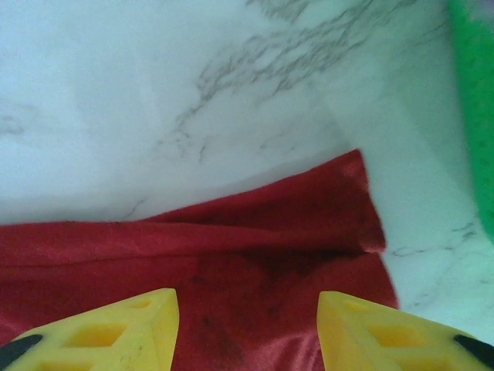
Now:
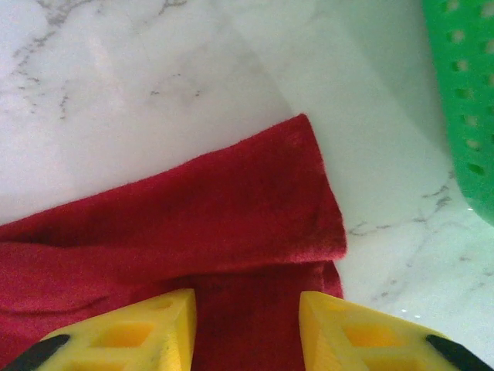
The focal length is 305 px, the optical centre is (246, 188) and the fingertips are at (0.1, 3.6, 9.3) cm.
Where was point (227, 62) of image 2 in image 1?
[315, 128]
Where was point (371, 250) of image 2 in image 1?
[409, 268]
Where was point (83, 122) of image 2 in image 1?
[213, 164]
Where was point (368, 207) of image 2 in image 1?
[408, 235]
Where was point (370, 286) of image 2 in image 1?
[406, 296]
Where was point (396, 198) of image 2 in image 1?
[431, 230]
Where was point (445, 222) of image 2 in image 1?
[469, 251]
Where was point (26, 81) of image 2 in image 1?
[181, 136]
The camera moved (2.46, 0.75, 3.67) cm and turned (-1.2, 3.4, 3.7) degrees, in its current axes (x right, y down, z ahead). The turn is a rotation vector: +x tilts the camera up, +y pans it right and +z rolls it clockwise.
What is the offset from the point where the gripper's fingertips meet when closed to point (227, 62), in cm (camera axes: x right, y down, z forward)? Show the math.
Match in image 1: (315, 128)
Lens distortion: small
With the camera's turn undone = (315, 128) rotated by (1.2, -3.4, -3.7) degrees = (292, 118)
Shift in x = 292 − 227 = 65 px
Pixels from centre = 292 − 246 = 46 px
Depth = (focal length × move right − pixels from centre × move ahead) / shift = (305 × 2.46 − 46 × 3.67) / 65 = (750.3 − 168.82) / 65 = 581.48 / 65 = 8.9 cm
Right of the camera = (x − centre x) × depth / focal length = (227 − 246) × 8.9 / 305 = -0.6 cm
Down from the camera = (y − centre y) × depth / focal length = (62 − 188) × 8.9 / 305 = -3.7 cm
Offset = (right, down, depth) − fingertips = (-0.6, -3.7, 8.9) − (0.1, 3.6, 9.3) = (-0.7, -7.3, -0.4) cm
Would closing now pinch that exact spot? no
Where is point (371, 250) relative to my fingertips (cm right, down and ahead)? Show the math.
Match in image 1: (409, 268)
Lens distortion: small
With the camera's turn undone = (409, 268) rotated by (1.2, -3.4, -3.7) degrees = (390, 249)
Shift in x = 390 − 371 = 19 px
Pixels from centre = 390 − 246 = 144 px
Depth = (focal length × move right − pixels from centre × move ahead) / shift = (305 × 2.46 − 144 × 3.67) / 19 = (750.3 − 528.48) / 19 = 221.82 / 19 = 11.7 cm
Right of the camera = (x − centre x) × depth / focal length = (371 − 246) × 11.7 / 305 = 4.8 cm
Down from the camera = (y − centre y) × depth / focal length = (250 − 188) × 11.7 / 305 = 2.4 cm
Offset = (right, down, depth) − fingertips = (4.8, 2.4, 11.7) − (0.1, 3.6, 9.3) = (4.7, -1.2, 2.4) cm
Would closing now pinch that exact spot? no
